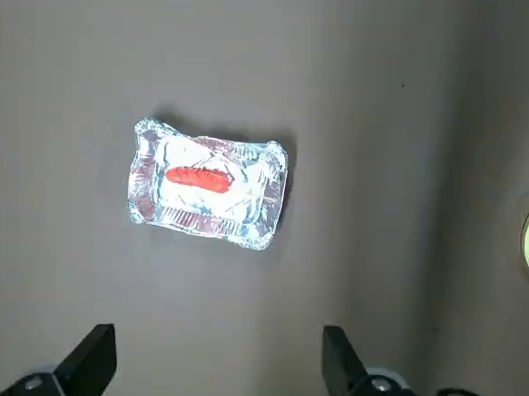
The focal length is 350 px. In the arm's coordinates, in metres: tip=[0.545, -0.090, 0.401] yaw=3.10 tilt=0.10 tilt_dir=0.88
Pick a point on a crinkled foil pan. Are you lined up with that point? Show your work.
Crinkled foil pan: pixel (268, 206)
Where the gripper would land: (254, 198)
Gap right in the picture ≈ 0.020 m
Gap up in the picture ≈ -0.010 m
Picture right, in the arm's axes = (cos(yaw), sin(yaw)) = (cos(3.10), sin(3.10)) = (-0.999, 0.042)
Picture up, in the arm's axes = (-sin(yaw), cos(yaw)) = (-0.042, -0.999)
Move = gap right × picture right + gap up × picture up = 0.020 × (-0.999, 0.042) + (-0.010) × (-0.042, -0.999) = (-0.020, 0.011) m
Goal = tip + move = (0.545, -0.090) + (-0.020, 0.011) = (0.525, -0.079) m
Length of the move = √((-0.020)² + 0.011²) = 0.023 m
Lined up (within 0.02 m)? 0.023 ≥ 0.02, so no
